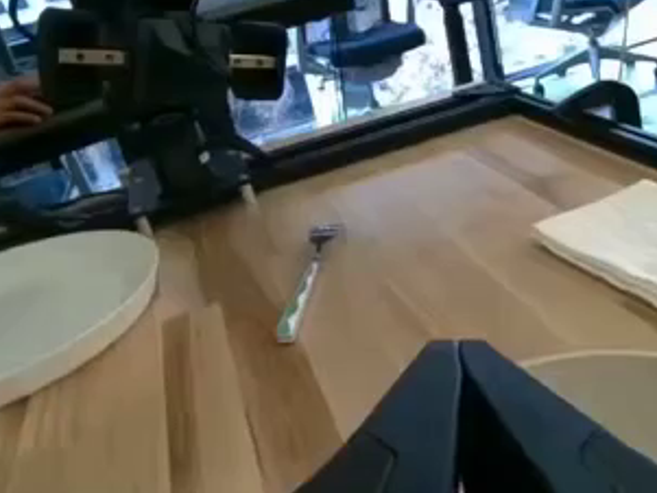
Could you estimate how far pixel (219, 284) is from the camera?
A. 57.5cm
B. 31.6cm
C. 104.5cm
A.
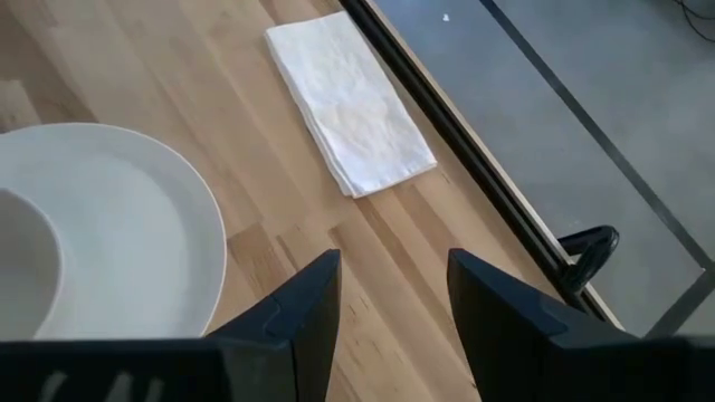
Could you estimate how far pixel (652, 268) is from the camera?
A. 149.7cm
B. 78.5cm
A.
